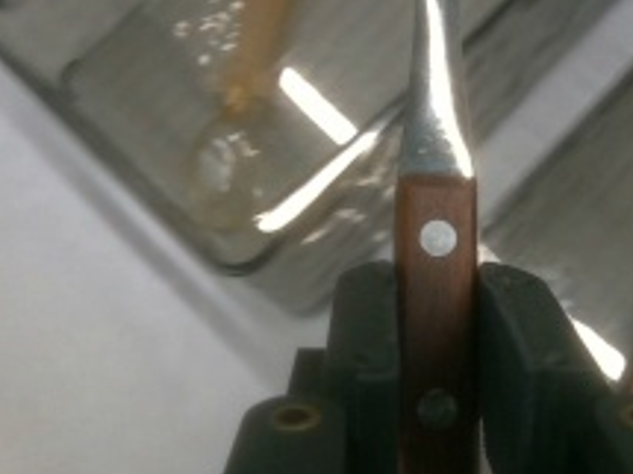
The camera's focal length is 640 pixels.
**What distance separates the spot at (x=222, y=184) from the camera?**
About 0.249 metres

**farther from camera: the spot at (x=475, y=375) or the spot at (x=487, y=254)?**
The spot at (x=487, y=254)

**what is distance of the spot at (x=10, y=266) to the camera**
About 0.258 metres

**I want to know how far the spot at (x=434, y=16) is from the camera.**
About 0.091 metres

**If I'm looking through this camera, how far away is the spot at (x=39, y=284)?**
About 0.253 metres

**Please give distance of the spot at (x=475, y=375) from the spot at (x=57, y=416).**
About 0.194 metres

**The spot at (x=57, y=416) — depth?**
About 0.236 metres

